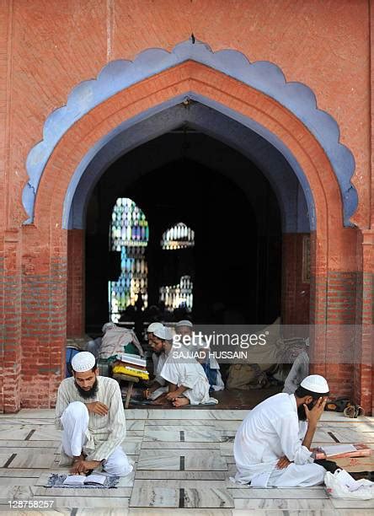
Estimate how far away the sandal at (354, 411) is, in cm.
702.0
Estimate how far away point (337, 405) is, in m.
7.203
